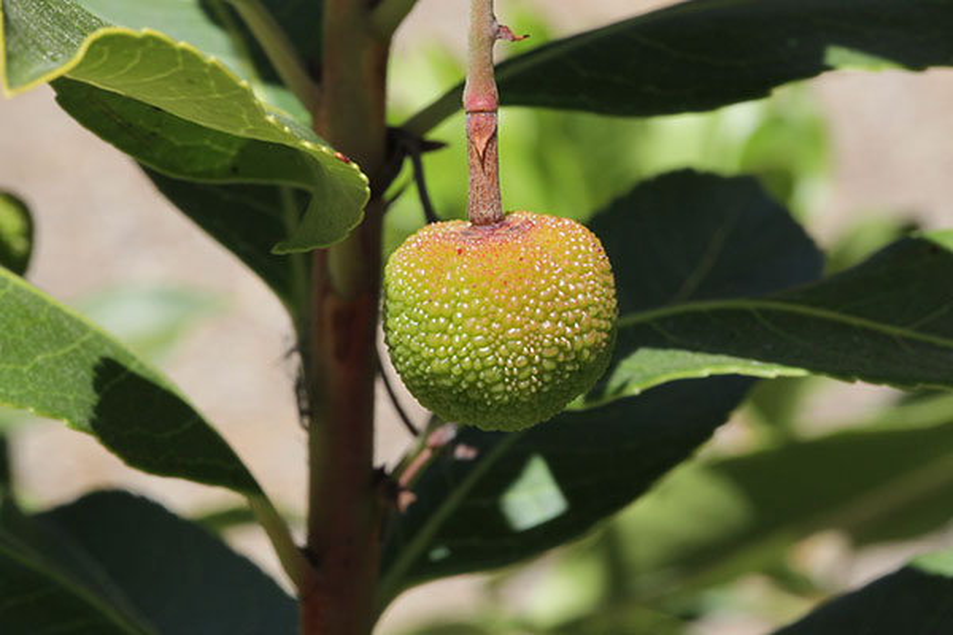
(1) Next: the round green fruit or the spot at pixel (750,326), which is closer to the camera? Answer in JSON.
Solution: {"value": "round green fruit"}
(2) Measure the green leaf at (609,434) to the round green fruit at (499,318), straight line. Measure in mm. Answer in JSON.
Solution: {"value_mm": 53}
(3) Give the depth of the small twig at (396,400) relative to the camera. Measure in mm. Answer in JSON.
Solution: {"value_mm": 187}
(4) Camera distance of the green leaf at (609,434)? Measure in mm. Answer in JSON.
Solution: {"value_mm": 208}
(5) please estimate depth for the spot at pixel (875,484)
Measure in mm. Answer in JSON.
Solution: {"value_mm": 263}
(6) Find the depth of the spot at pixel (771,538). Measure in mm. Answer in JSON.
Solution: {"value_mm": 265}
